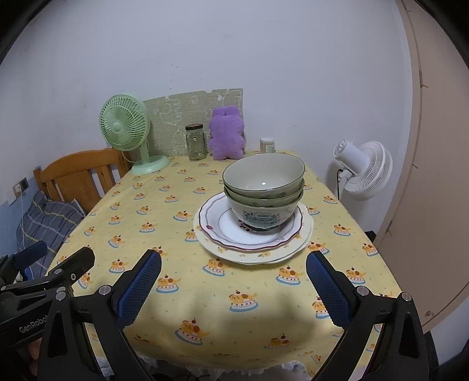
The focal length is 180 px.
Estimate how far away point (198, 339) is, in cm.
17.3
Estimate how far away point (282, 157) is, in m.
0.302
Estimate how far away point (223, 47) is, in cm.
54.0
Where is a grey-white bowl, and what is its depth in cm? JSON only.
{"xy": [261, 175], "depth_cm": 31.1}
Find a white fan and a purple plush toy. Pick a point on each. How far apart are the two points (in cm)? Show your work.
White fan: at (368, 163), depth ≈ 59.5 cm
Purple plush toy: at (227, 124), depth ≈ 64.1 cm
Offset in the image plane ≈ 60.9 cm
Depth offset = 64.1 - 59.5 = 4.6 cm
Straight-line distance = sqrt(offset in the image plane^2 + depth offset^2) = sqrt(60.9^2 + 4.6^2) = 61.1 cm
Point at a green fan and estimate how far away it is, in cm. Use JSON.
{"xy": [124, 122], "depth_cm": 48.2}
